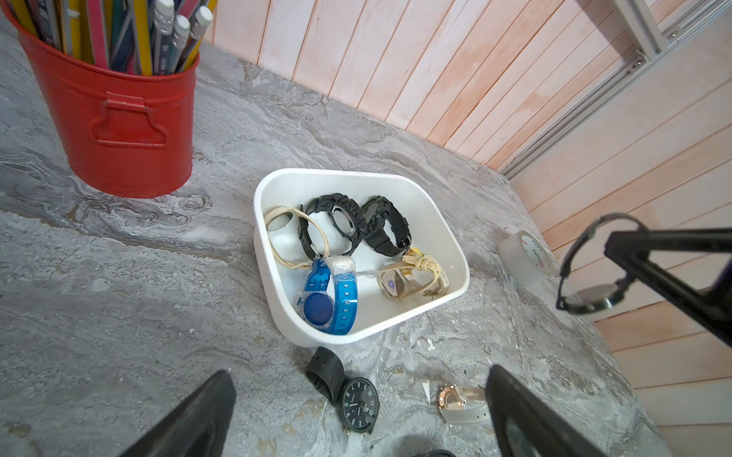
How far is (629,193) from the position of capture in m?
0.576

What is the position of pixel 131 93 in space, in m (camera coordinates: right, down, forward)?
(-0.145, -0.084, 0.164)

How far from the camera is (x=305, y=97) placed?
452mm

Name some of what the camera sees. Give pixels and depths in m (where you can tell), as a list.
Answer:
- rose gold watch (456, 398): 0.281 m
- storage box (357, 172)
- blue watch (328, 296)
- cream watch (292, 237): 0.287 m

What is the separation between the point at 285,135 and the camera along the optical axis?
1.223 feet

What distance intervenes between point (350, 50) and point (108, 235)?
1.449 ft

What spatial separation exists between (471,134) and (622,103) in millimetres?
335

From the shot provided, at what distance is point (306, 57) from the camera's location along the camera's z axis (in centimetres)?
45.1

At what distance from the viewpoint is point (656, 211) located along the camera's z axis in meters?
0.541

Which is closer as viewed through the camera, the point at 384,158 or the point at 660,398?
the point at 384,158

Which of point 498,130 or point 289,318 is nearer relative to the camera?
point 289,318

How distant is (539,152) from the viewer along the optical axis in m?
0.720

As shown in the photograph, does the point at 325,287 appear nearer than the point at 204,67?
Yes

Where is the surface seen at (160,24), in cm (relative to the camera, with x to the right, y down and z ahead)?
(-10.1, -10.0, 13.0)

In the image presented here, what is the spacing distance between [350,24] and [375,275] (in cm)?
39.8

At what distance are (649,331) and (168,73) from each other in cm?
86.7

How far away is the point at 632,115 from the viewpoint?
58.2 centimetres

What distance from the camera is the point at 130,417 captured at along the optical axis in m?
0.163
